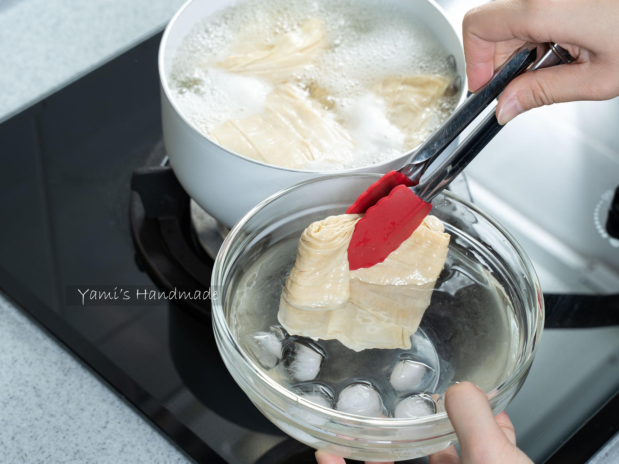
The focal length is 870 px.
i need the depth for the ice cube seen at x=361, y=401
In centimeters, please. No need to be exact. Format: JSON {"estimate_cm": 53}
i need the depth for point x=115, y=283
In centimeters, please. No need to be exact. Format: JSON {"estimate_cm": 65}
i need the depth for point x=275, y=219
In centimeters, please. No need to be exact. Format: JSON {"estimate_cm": 56}
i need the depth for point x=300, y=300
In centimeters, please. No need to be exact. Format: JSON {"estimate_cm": 52}
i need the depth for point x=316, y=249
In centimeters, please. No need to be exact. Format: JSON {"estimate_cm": 51}
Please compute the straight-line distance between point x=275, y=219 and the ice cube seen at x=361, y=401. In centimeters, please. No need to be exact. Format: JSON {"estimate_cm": 13}
